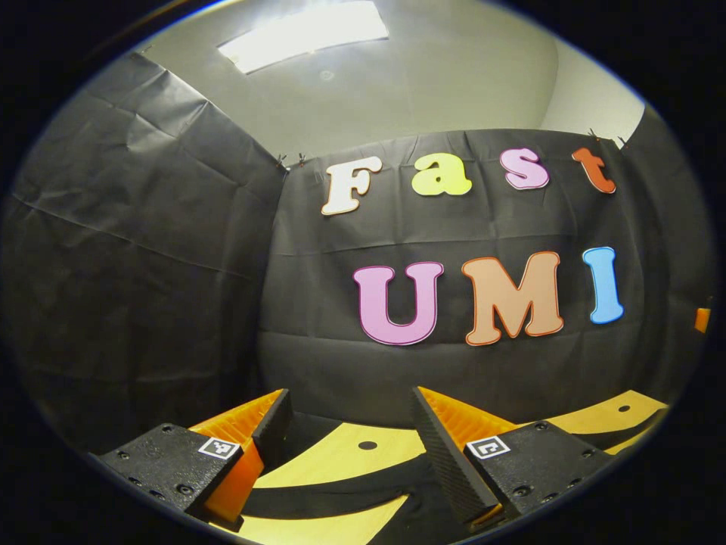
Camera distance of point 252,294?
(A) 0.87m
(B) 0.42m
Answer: A
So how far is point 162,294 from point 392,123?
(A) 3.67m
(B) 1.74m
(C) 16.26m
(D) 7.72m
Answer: B
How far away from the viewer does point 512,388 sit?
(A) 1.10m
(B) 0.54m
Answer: B
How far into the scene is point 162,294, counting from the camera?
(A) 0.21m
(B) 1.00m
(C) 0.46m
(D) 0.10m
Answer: C
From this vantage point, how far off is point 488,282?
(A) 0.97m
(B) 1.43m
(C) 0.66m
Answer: C
